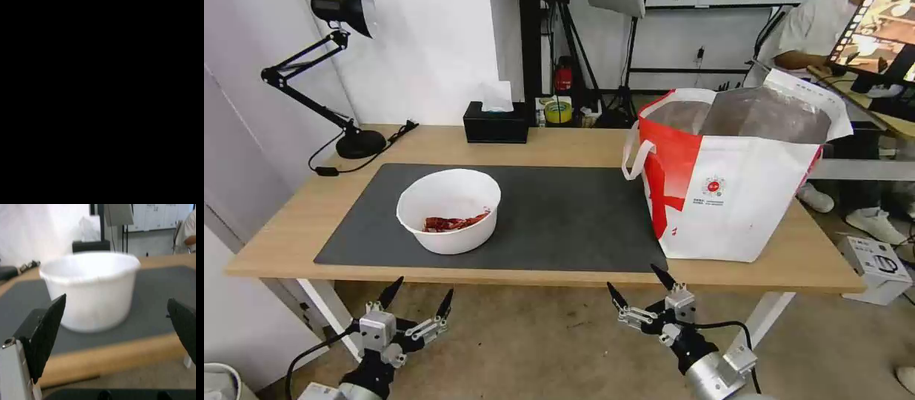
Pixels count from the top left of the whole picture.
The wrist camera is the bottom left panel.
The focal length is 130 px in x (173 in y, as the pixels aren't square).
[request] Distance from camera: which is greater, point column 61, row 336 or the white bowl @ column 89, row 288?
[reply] point column 61, row 336
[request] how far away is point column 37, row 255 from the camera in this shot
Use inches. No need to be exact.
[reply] 31
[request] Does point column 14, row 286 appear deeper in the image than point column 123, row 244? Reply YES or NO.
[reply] NO
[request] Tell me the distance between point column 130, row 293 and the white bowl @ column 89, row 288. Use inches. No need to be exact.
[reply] 4
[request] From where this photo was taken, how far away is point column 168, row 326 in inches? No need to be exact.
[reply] 11
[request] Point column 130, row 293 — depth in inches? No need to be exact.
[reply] 11
